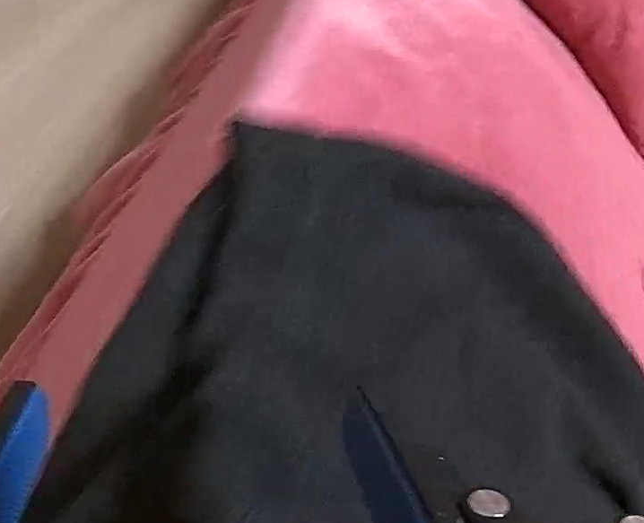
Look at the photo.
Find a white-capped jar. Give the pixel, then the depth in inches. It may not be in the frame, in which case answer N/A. N/A
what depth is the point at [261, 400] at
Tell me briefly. I'd say 7.5 inches.
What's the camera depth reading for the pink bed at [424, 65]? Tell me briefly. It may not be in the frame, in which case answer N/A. 17.9 inches.
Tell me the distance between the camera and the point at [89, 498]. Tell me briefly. 5.7 inches or so.
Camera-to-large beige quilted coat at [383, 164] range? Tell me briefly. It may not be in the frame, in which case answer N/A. N/A
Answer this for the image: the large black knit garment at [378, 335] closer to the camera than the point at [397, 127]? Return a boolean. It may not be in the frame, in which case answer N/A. true
